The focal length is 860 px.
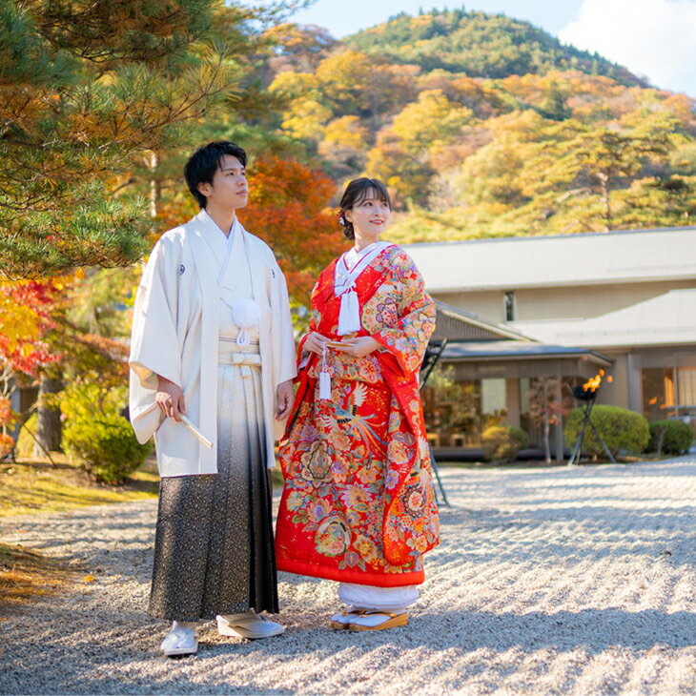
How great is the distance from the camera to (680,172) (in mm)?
33875

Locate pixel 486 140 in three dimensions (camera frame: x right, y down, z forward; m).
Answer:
(7.08, -10.59, 44.12)

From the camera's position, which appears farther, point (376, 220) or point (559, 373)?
point (559, 373)

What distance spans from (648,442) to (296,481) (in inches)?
624

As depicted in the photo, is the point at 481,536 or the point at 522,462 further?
the point at 522,462

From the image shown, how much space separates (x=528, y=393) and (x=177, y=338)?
15776 millimetres

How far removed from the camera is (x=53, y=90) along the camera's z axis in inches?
140

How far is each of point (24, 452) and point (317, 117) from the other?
36.6 metres

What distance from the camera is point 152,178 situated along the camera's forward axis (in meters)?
11.2

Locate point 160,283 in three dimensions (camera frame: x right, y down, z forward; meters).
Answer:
(-0.76, -0.26, 3.49)

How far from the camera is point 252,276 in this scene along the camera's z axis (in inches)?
145

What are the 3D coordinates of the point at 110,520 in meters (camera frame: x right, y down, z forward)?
(-2.17, 1.57, 7.88)

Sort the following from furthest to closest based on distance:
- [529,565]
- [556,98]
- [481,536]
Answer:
[556,98], [481,536], [529,565]

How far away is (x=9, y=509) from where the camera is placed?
830 centimetres

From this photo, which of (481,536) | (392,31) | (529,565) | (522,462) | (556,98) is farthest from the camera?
(392,31)

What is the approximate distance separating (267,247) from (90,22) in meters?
1.45

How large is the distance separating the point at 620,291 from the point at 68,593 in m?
20.3

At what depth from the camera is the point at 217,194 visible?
3652mm

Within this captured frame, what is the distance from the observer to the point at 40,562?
5.54 m

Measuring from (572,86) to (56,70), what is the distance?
4806 cm

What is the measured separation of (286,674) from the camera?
2.96m

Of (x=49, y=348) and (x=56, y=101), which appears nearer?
(x=56, y=101)

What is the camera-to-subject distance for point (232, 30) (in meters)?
9.58
